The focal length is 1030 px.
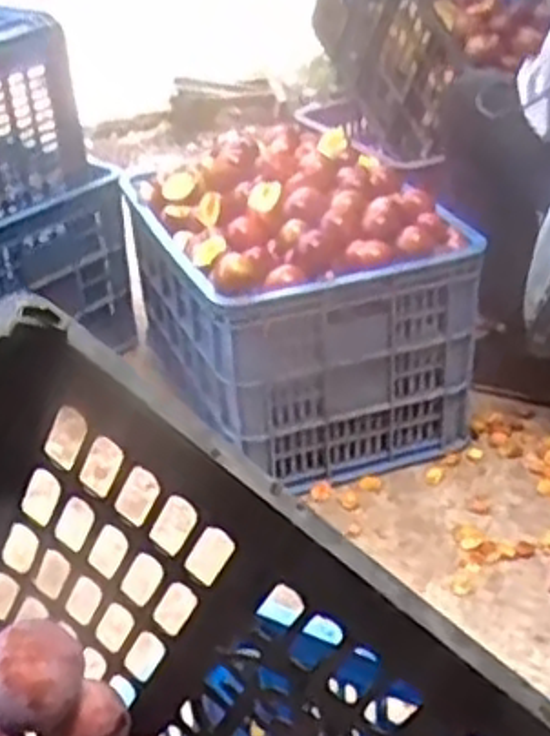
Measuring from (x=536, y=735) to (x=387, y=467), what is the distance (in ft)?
3.277

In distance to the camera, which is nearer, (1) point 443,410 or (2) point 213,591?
(2) point 213,591

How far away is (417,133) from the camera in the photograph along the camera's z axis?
183.9cm

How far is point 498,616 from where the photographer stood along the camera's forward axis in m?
1.238

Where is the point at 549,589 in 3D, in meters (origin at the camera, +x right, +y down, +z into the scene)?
(0.332, 0.270, 1.261)

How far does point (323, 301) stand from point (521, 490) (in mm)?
397

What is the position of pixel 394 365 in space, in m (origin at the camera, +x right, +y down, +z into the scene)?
(0.161, -0.002, 1.425)

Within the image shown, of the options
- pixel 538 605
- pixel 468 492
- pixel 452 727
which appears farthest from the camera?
pixel 468 492

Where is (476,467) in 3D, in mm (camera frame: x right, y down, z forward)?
(285, 143, 1482)

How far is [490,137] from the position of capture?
146.3 cm

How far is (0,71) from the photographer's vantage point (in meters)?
1.542

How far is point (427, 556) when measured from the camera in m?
1.337

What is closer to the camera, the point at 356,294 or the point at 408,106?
the point at 356,294

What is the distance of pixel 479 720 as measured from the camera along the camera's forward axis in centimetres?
50.2

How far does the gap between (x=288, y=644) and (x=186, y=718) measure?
115mm

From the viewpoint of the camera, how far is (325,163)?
1.479m

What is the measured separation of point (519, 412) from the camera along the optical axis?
158.0 cm

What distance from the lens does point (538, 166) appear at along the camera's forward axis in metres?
1.460

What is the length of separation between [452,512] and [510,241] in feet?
1.523

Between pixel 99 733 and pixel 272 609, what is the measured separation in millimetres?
153

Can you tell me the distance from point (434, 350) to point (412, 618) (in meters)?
0.965

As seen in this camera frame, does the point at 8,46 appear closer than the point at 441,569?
No

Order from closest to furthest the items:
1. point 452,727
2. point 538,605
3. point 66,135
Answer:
point 452,727 < point 538,605 < point 66,135
